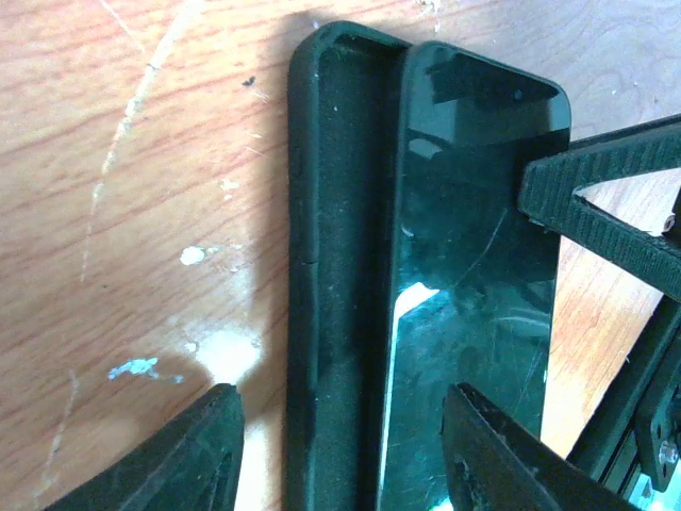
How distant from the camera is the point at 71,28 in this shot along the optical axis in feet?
0.250

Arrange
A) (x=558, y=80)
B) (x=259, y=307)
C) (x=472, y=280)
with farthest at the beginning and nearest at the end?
(x=558, y=80) > (x=472, y=280) > (x=259, y=307)

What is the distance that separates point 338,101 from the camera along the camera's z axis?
4.13 inches

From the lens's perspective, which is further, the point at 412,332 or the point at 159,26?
the point at 412,332

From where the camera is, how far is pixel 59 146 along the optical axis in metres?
0.076

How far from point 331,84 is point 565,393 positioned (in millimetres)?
192

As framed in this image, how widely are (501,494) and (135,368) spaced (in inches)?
2.85

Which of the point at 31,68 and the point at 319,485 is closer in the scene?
the point at 31,68

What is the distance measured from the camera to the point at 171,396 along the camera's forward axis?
92 millimetres

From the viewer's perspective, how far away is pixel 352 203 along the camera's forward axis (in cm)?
10.9

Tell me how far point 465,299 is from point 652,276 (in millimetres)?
51

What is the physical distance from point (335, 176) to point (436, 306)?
0.047 meters

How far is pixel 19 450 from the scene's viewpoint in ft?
0.248

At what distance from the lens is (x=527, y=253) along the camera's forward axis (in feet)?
0.455

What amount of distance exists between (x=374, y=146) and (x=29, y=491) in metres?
0.105

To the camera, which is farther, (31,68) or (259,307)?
(259,307)

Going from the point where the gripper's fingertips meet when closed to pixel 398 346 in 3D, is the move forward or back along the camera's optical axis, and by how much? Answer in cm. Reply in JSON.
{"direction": "forward", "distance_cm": 1.7}

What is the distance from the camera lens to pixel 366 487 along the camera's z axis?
0.115 metres

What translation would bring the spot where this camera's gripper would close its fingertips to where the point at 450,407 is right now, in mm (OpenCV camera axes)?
(23, -3, -7)

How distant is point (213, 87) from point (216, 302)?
0.160ft

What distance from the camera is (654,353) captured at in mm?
271

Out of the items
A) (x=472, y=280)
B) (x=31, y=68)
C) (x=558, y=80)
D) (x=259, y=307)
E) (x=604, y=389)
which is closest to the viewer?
(x=31, y=68)

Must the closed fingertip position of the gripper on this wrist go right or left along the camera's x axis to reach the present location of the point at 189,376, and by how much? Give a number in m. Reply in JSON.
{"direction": "left", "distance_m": 0.035}

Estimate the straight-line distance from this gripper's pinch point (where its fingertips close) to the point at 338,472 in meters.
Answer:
0.028

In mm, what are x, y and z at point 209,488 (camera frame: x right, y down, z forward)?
(-24, 43, 78)

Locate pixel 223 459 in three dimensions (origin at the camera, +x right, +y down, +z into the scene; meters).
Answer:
(-0.022, 0.040, 0.082)

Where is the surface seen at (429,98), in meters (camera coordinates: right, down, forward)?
(0.024, -0.042, 0.110)
